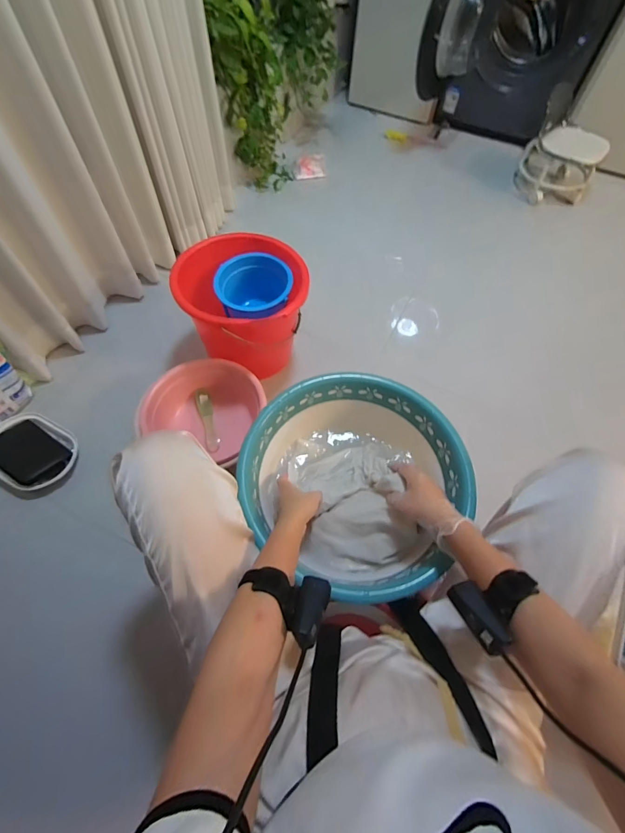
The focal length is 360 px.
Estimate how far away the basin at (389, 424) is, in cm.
63.9
